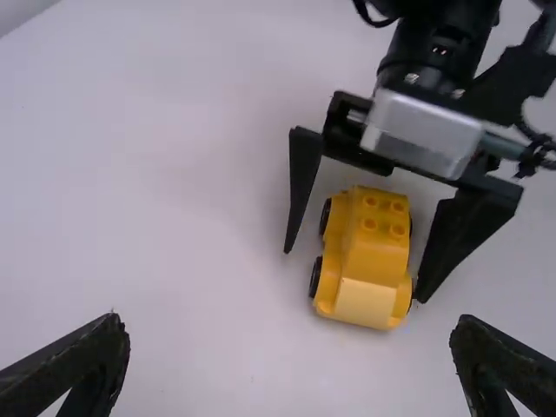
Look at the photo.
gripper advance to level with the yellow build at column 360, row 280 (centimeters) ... 8.7
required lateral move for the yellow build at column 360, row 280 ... right
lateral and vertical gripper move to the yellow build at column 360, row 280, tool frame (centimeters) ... 4.2 right, then 4.8 down
